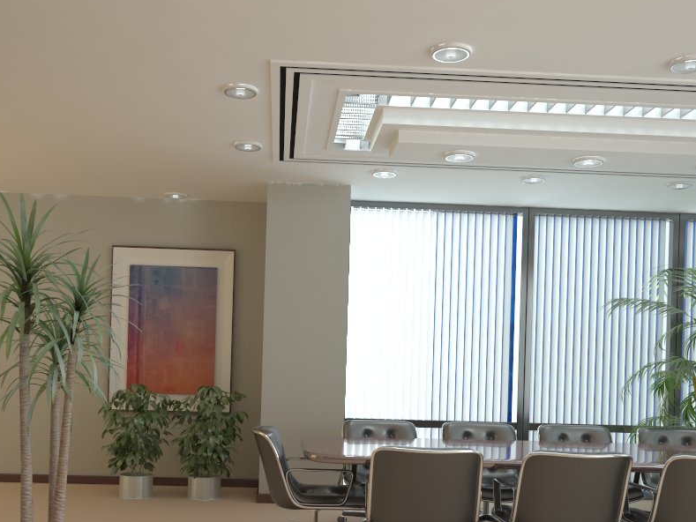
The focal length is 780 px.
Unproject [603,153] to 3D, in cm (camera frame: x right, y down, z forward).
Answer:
(179, -74, 570)

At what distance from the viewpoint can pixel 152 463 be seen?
7942mm

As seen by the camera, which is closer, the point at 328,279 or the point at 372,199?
the point at 328,279

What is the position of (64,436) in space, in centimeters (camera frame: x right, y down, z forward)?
(-130, 80, 344)

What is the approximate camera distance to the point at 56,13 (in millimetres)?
4067

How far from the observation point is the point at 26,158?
683 cm

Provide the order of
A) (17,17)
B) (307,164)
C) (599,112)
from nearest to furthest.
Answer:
(17,17), (599,112), (307,164)

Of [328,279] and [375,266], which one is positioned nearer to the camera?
[328,279]

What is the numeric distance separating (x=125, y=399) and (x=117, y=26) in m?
4.40

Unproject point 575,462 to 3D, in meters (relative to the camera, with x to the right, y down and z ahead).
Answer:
(1.29, 1.14, 4.36)

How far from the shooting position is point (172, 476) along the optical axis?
7946 mm

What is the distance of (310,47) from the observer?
443 cm

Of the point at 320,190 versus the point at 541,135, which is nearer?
the point at 541,135

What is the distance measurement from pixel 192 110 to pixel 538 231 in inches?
173

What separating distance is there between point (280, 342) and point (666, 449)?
11.3 feet

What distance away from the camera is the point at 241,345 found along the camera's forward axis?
26.9ft

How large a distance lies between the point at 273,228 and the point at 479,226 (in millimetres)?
2313

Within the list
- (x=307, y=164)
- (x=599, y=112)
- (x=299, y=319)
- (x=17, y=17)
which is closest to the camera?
(x=17, y=17)

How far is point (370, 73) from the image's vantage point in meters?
4.76

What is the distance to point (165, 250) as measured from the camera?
323 inches

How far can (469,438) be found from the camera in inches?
262

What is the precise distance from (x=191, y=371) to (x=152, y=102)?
3517mm

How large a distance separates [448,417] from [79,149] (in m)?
4.45
